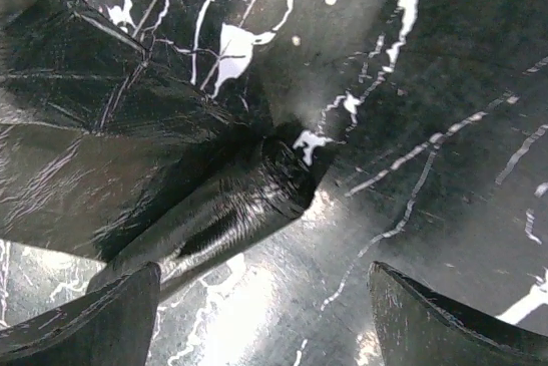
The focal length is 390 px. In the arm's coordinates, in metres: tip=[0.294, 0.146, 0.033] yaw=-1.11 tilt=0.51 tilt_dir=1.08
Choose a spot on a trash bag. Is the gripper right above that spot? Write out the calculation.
Trash bag: at (79, 142)
Where the gripper would land: (284, 240)
Gap right in the image ≈ -0.061 m
Gap up in the image ≈ 0.049 m
Image right, in the arm's axes = (cos(yaw), sin(yaw)) = (cos(-1.11), sin(-1.11)) = (0.445, -0.896)
Image up, in the arm's axes = (-sin(yaw), cos(yaw)) = (0.896, 0.445)
Move = gap right · image right + gap up · image up = -0.061 · (0.445, -0.896) + 0.049 · (0.896, 0.445) = (0.017, 0.076) m
New position = tip + move = (0.294, 0.146) + (0.017, 0.076) = (0.311, 0.222) m
Distance to move = √(0.017² + 0.076²) = 0.078 m
Lined up (within 0.02 m)? 0.078 ≥ 0.02, so no
